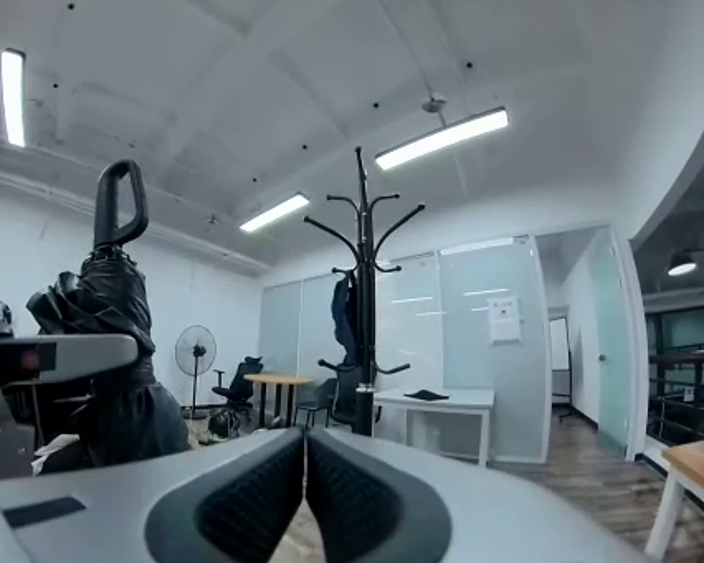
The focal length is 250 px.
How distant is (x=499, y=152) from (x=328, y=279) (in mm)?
3123

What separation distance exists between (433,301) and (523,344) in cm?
114.8

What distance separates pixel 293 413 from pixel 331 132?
403.5 cm

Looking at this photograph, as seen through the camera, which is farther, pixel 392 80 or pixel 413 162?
pixel 413 162

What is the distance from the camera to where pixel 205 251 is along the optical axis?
13.113ft

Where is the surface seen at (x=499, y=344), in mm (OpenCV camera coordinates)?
(1686, 672, 2649)

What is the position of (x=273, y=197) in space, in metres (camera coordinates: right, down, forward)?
(-1.325, -1.495, 4.109)

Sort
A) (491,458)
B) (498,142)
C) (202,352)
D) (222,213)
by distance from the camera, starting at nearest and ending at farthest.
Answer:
(491,458) < (498,142) < (202,352) < (222,213)

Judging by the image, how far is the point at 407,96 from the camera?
2637 millimetres

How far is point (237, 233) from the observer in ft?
14.687

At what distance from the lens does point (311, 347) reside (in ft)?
12.769

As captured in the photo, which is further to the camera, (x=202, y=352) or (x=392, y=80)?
(x=202, y=352)

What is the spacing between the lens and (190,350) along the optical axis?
340.3 centimetres

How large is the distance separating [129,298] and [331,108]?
338.0cm

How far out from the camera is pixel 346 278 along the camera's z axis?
0.876 metres

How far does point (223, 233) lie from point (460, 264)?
3.962 meters

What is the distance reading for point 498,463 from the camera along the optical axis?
2224 millimetres

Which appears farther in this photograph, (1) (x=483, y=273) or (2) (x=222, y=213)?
(2) (x=222, y=213)

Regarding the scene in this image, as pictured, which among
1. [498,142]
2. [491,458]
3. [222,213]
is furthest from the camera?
[222,213]

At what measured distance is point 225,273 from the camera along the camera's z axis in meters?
4.346

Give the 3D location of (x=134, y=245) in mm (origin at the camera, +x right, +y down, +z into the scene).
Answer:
(-3450, -668, 3088)

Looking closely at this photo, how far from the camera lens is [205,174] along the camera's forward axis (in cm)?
352.4

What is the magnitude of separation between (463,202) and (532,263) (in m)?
1.181
